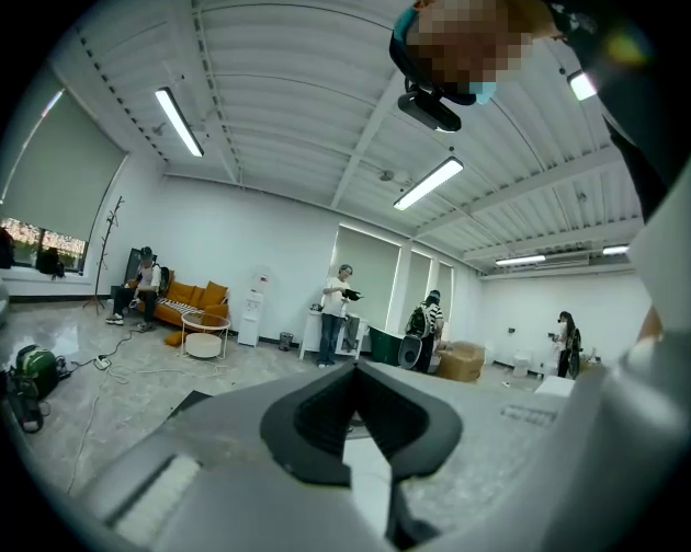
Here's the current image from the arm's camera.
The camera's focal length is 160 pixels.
| the spot at (419, 346) range from camera | 1.9 meters |
| sensor-to-spot at (337, 267) distance | 3.0 meters |
| camera proximity the spot at (348, 322) vs the spot at (412, 343) | the spot at (412, 343) |
| the spot at (347, 228) depth (from camera) | 3.1 meters |
| closer one (the spot at (404, 286), the spot at (229, 290)) | the spot at (229, 290) |
